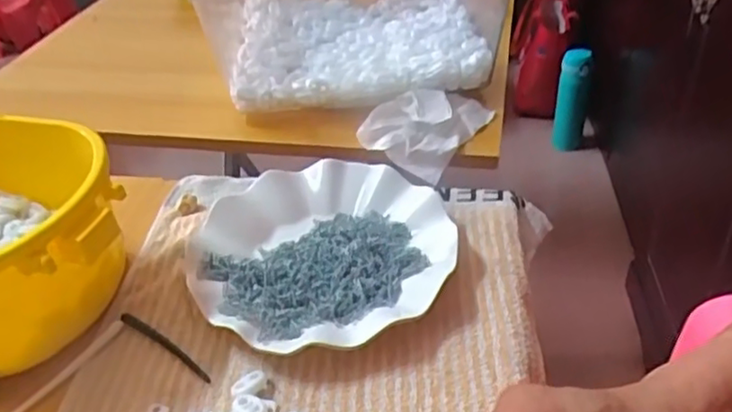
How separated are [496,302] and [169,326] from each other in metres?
0.216

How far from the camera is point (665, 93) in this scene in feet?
3.885

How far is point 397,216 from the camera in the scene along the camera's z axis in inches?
19.10

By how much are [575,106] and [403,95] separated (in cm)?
88.4

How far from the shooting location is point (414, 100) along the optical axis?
1.968 ft

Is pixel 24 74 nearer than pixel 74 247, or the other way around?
pixel 74 247

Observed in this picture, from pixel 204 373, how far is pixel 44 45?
0.588m

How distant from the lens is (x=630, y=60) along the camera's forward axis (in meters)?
1.252

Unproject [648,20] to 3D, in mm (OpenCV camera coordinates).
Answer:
(526, -346, 1200)

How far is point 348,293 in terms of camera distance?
418 millimetres

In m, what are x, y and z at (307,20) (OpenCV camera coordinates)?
(-0.069, -0.221, 0.766)

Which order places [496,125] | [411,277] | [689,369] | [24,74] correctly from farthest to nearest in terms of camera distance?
[24,74] > [496,125] > [411,277] > [689,369]

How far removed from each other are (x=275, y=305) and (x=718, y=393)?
249 mm

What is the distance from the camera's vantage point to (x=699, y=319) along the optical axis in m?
0.431

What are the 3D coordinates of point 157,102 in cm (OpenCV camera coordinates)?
(-21.9, -10.9, 67.8)

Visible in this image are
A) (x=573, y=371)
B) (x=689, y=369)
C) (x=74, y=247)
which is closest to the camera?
(x=689, y=369)

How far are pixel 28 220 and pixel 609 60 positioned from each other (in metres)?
1.190

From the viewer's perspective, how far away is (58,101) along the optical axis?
67.1 centimetres

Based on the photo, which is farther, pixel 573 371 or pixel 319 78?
pixel 573 371

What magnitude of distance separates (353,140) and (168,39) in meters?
0.359

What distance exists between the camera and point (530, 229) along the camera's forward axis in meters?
0.512

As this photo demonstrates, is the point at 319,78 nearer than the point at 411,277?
No

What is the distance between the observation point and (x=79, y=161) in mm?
448
